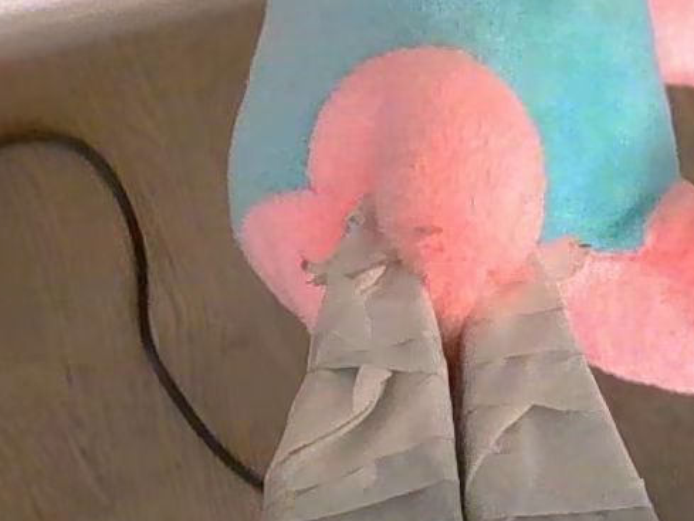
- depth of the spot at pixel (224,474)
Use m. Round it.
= 0.72
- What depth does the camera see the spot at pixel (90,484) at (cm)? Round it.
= 69
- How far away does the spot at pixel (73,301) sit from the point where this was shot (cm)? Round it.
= 69
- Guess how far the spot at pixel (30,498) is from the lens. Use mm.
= 673
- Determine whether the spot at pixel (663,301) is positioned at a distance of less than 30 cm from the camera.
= yes
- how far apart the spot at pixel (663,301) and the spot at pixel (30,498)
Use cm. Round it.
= 62
